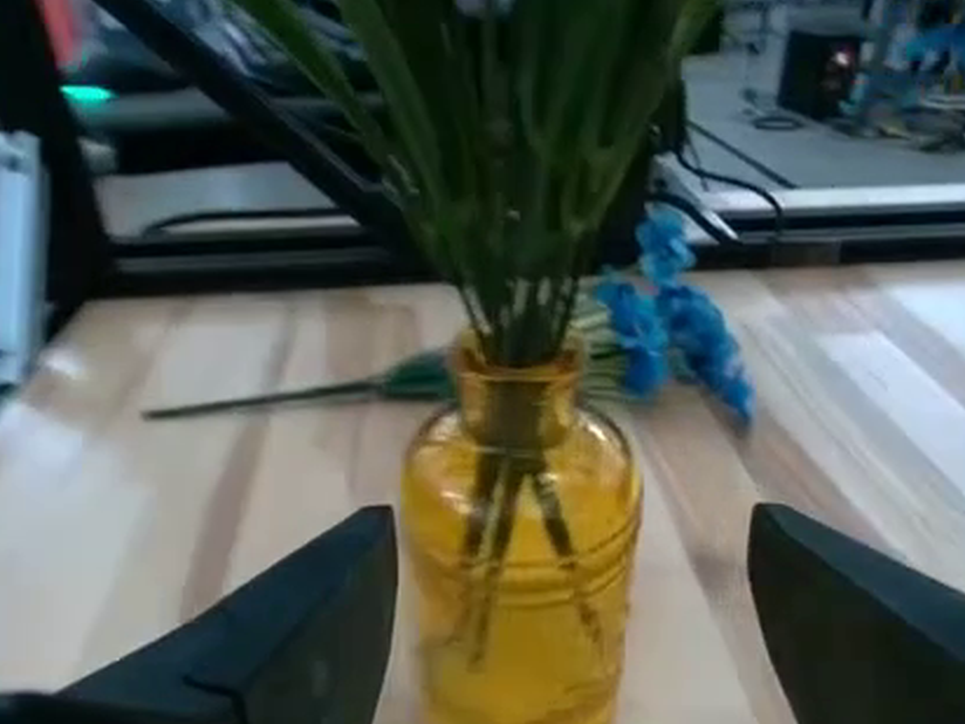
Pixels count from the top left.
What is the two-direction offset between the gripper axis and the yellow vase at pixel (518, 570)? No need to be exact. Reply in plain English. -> The sideways and vertical offset from the gripper's axis to the yellow vase at pixel (518, 570) is 1 cm left and 4 cm down.
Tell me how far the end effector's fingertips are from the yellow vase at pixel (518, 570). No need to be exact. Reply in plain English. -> The separation between the fingertips and the yellow vase at pixel (518, 570) measures 7 cm.
